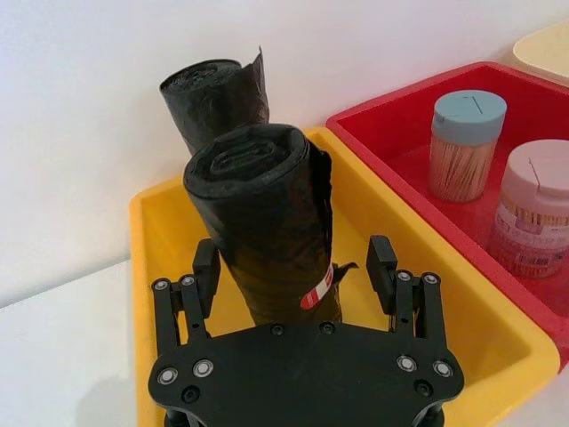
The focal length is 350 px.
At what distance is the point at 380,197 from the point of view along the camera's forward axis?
23.5cm

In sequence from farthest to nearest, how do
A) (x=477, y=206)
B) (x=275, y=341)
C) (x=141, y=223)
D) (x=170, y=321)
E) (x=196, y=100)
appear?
1. (x=477, y=206)
2. (x=141, y=223)
3. (x=196, y=100)
4. (x=170, y=321)
5. (x=275, y=341)

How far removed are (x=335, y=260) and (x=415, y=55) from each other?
21.0cm

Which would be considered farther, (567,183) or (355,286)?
(355,286)

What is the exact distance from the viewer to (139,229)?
0.837ft

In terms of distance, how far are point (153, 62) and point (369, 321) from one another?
0.782 feet

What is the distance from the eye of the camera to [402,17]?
302 mm

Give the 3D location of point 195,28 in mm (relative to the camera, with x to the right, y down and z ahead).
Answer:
(-62, -132, 245)

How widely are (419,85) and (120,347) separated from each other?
354 millimetres

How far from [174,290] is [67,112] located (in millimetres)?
181

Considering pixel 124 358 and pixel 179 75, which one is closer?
pixel 179 75

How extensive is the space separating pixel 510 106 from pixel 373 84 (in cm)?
13.2

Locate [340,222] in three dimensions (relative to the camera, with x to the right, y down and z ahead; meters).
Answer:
(0.051, 0.007, 0.314)

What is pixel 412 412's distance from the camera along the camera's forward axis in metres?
0.092

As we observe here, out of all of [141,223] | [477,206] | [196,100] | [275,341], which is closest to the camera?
[275,341]

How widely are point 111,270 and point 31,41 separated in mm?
200

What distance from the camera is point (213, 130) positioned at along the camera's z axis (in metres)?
0.194

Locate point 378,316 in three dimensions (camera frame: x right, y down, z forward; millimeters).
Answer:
(67, 72, 247)

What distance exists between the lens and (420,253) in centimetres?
20.5

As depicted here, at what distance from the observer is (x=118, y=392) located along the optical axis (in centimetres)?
24.5

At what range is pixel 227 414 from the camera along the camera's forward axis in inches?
3.63

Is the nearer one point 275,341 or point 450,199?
point 275,341

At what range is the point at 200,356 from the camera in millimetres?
109
